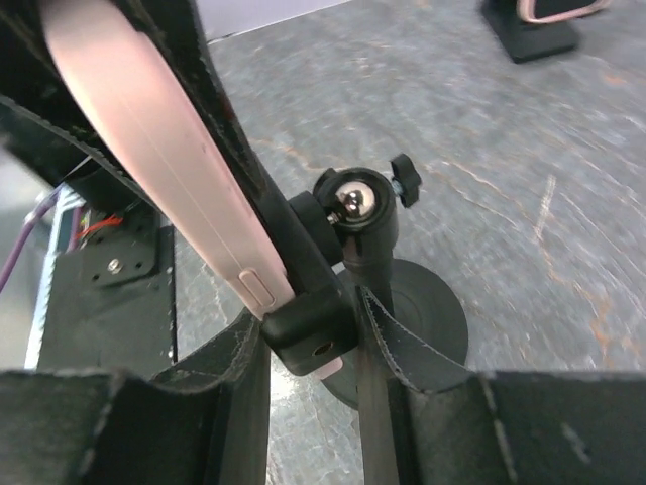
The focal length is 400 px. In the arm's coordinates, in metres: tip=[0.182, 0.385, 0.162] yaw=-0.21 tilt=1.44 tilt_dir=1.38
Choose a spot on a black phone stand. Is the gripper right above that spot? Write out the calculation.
Black phone stand: pixel (526, 40)
Where the gripper would land: (316, 298)
Gap right in the image ≈ 0.199 m
Gap up in the image ≈ 0.328 m
Image right, in the arm's axes = (cos(yaw), sin(yaw)) = (cos(-0.21), sin(-0.21)) = (0.978, -0.208)
Image up, in the arm's axes = (-sin(yaw), cos(yaw)) = (0.208, 0.978)
Move = gap right * image right + gap up * image up = 0.199 * (0.978, -0.208) + 0.328 * (0.208, 0.978) = (0.263, 0.279) m
Target = tip + move = (0.182, 0.385) + (0.263, 0.279) = (0.445, 0.664) m
Length of the move = sqrt(0.263^2 + 0.279^2) = 0.383 m
Lined up (within 0.02 m)? 0.383 >= 0.02, so no
